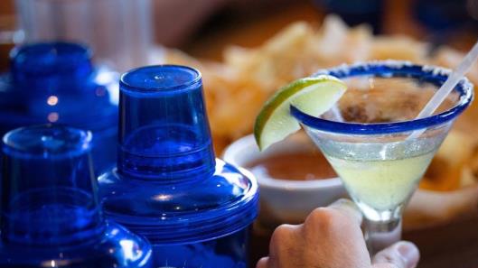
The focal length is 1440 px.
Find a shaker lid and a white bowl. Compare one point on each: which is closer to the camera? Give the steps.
Shaker lid: pixel (183, 204), depth ~ 80.0 cm
White bowl: pixel (282, 189), depth ~ 96.7 cm
Compare the depths: 80.0 < 96.7
Closer: shaker lid
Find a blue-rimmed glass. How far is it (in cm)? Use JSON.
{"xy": [388, 161], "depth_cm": 84.3}
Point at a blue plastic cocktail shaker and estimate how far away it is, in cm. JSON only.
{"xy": [183, 236], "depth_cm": 79.9}
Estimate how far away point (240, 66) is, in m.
1.234
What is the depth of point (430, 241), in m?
0.967
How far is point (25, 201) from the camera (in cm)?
72.0
